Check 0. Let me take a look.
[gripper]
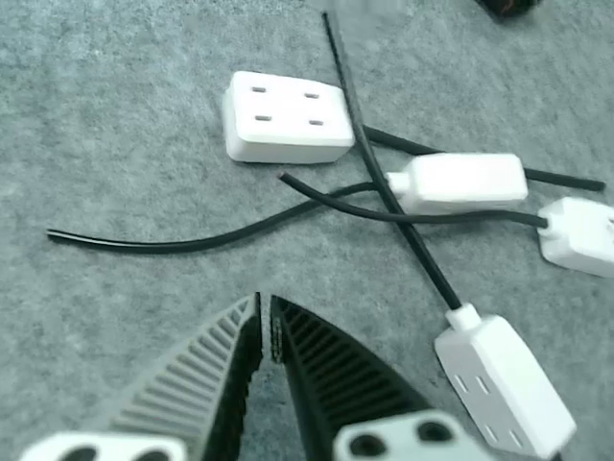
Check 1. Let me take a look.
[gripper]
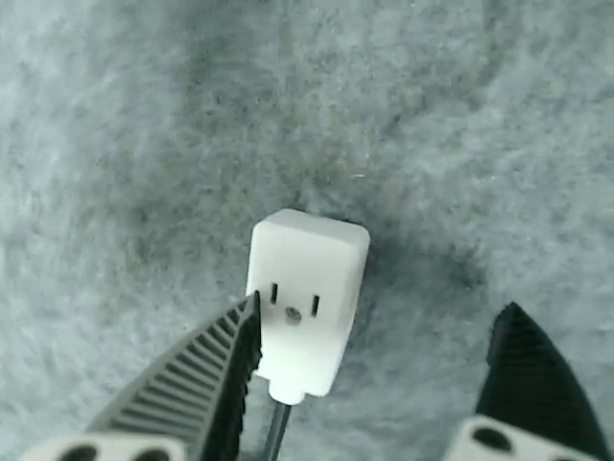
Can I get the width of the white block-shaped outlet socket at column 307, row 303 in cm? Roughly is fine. 3 centimetres.
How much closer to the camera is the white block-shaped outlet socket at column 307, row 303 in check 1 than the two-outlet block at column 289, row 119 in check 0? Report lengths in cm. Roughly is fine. 3 centimetres.
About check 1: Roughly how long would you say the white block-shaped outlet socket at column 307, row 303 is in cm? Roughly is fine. 6 centimetres.
